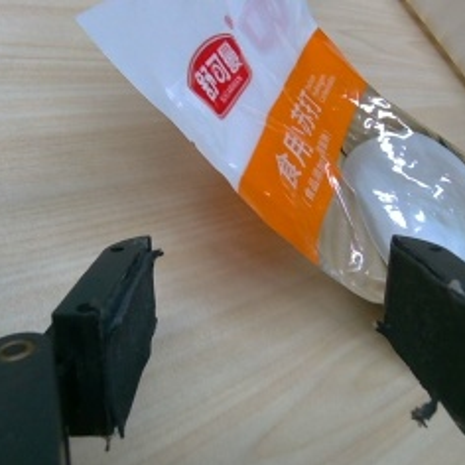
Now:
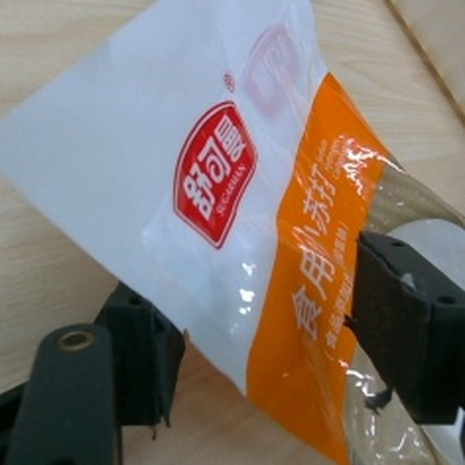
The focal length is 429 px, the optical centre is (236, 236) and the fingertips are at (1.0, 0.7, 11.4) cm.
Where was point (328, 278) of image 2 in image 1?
[307, 154]
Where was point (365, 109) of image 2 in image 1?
[358, 64]
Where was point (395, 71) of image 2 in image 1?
[393, 39]
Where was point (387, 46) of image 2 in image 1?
[386, 18]
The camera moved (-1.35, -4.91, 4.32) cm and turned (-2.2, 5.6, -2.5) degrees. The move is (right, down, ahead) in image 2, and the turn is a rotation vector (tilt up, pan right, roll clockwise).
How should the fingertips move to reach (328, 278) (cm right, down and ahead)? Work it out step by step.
In image 1: (307, 154)
Lens distortion: small
Corrected for the turn = (307, 154) rotated by (2.2, -5.6, 2.5) degrees = (269, 140)
Disparity in y = 140 - 278 = -138 px
Pixels from centre = 140 - 236 = -96 px
Depth = (focal length * move down - pixels from centre * move ahead) / disparity = (429 * (-4.91) - (-96) * 4.32) / (-138) = (-2106.39 - (-414.72)) / (-138) = -1691.67 / (-138) = 12.3 cm
Right of the camera = (x - centre x) * depth / focal length = (328 - 236) * 12.3 / 429 = 2.6 cm
Down from the camera = (y - centre y) * depth / focal length = (278 - 236) * 12.3 / 429 = 1.2 cm
Offset = (right, down, depth) - fingertips = (2.6, 1.2, 12.3) - (1.0, 0.7, 11.4) = (1.6, 0.5, 0.9) cm
Would closing now pinch that exact spot? maybe
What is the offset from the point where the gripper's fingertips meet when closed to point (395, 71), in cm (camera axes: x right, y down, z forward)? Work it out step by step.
In image 1: (393, 39)
Lens distortion: small
Corrected for the turn = (393, 39) rotated by (2.2, -5.6, 2.5) degrees = (358, 31)
Disparity in y = 31 - 71 = -40 px
Pixels from centre = 31 - 236 = -205 px
Depth = (focal length * move down - pixels from centre * move ahead) / disparity = (429 * (-4.91) - (-205) * 4.32) / (-40) = (-2106.39 - (-885.6)) / (-40) = -1220.79 / (-40) = 30.5 cm
Right of the camera = (x - centre x) * depth / focal length = (395 - 236) * 30.5 / 429 = 11.3 cm
Down from the camera = (y - centre y) * depth / focal length = (71 - 236) * 30.5 / 429 = -11.7 cm
Offset = (right, down, depth) - fingertips = (11.3, -11.7, 30.5) - (1.0, 0.7, 11.4) = (10.3, -12.4, 19.1) cm
Would closing now pinch that exact spot? no
